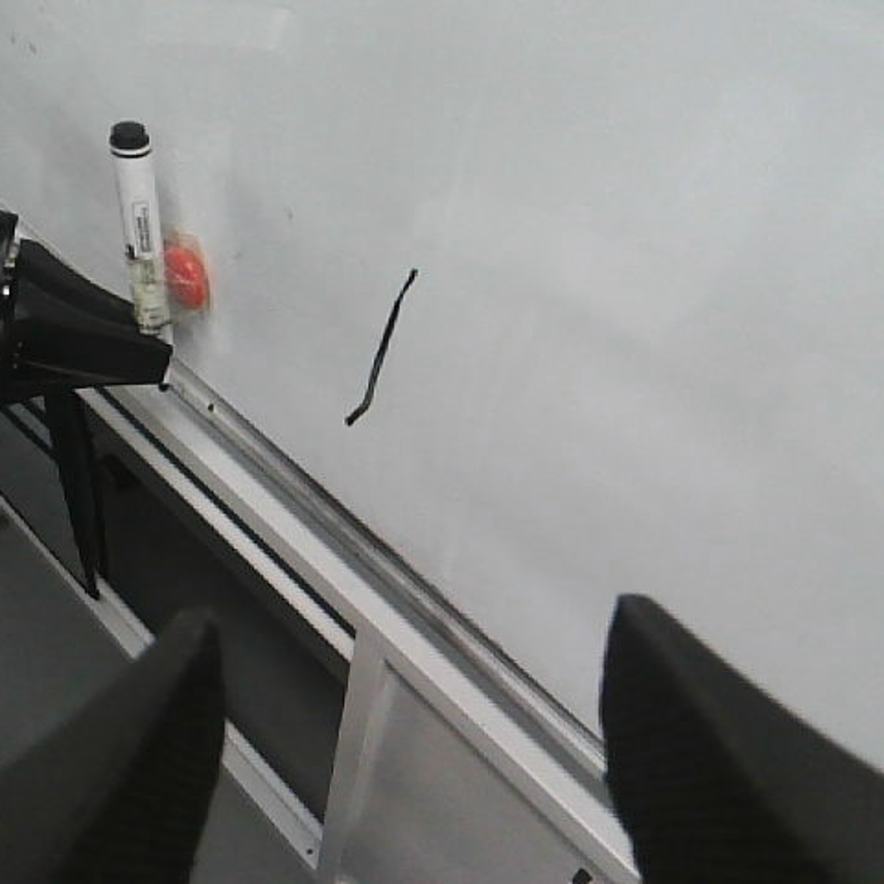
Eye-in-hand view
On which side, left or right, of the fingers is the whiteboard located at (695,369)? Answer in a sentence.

Pretty sure it's right.

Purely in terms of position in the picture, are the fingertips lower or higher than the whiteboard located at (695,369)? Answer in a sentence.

The fingertips are lower in the picture.

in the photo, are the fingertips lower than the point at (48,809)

No.

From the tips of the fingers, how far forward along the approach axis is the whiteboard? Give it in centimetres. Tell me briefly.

12.3 centimeters ahead.

